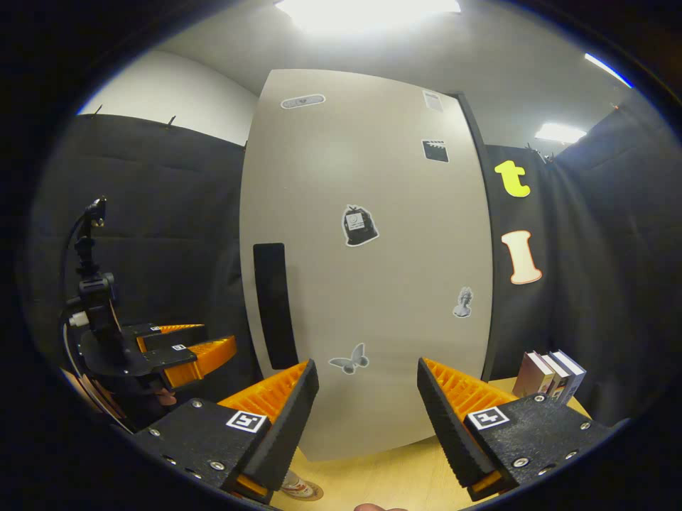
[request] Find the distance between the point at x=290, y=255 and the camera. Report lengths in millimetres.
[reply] About 308 mm.
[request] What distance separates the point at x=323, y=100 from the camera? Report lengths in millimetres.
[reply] About 309 mm.
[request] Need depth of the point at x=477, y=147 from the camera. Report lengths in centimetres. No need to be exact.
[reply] About 31 cm.
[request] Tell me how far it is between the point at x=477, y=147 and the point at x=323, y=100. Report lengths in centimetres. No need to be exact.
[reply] About 29 cm.
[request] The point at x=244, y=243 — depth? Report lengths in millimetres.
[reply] About 307 mm.
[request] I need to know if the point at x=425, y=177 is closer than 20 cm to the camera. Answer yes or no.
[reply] No.
